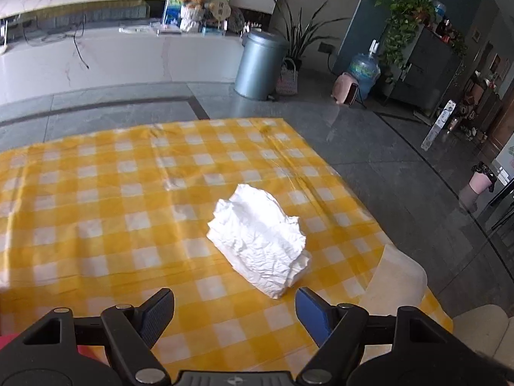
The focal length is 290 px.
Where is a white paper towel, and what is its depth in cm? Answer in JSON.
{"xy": [261, 241], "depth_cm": 29.4}
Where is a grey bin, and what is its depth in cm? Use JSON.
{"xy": [263, 54], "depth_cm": 136.2}
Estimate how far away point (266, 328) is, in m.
0.299
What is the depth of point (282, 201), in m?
0.435
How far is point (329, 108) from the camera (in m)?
1.800
